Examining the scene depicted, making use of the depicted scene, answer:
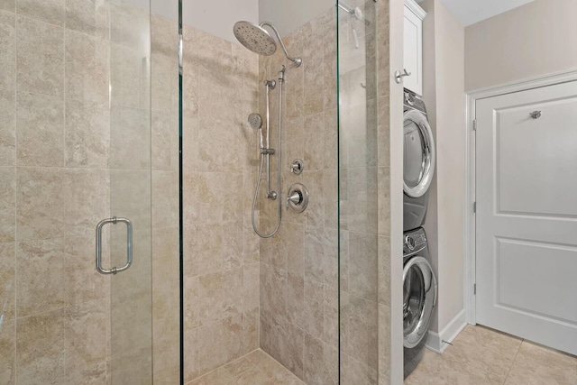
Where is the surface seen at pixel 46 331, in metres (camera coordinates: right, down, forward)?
(-0.99, 0.57, 1.09)

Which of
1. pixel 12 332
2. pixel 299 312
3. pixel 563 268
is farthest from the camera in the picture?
pixel 563 268

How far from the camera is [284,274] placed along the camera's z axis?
65.9 inches

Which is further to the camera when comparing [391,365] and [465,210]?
[465,210]

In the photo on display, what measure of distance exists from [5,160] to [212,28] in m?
1.23

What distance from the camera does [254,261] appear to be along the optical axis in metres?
1.85

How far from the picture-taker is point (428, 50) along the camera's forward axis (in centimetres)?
197

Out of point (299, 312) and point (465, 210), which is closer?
point (299, 312)

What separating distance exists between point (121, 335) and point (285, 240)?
934mm

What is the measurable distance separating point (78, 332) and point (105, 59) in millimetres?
1219

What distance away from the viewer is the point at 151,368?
2.43 ft

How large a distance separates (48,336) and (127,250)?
61 cm

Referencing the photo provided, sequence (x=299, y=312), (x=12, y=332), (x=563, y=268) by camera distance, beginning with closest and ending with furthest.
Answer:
(x=12, y=332), (x=299, y=312), (x=563, y=268)

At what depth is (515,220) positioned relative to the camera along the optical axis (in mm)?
2094

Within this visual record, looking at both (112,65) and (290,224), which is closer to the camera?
(112,65)

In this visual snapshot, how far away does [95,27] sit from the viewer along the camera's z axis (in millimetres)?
1162

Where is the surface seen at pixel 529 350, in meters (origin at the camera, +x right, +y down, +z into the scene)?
(1.74, 1.14, 1.92)

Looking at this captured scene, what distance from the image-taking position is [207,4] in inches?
63.4

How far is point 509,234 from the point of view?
6.96ft

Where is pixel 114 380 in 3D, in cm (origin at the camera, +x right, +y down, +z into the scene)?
(-70, 76, 107)

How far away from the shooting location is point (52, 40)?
1073 millimetres

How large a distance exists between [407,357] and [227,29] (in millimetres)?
2349

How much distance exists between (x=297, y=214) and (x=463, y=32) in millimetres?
2238
